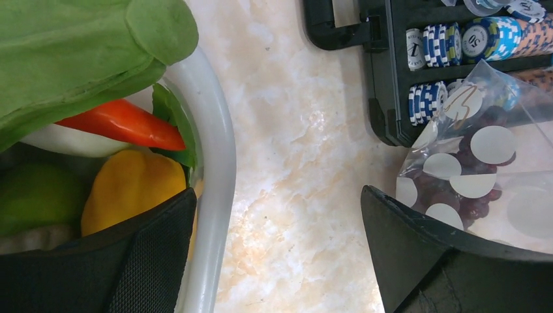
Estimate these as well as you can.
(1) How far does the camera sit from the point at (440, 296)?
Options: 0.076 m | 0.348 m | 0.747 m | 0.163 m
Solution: 0.076 m
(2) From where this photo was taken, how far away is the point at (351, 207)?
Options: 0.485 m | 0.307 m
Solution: 0.307 m
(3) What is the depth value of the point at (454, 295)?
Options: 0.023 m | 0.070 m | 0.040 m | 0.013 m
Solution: 0.070 m
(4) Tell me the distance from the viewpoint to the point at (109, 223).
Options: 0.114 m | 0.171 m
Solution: 0.171 m
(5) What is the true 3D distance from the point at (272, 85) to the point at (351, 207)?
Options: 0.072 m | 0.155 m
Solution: 0.155 m
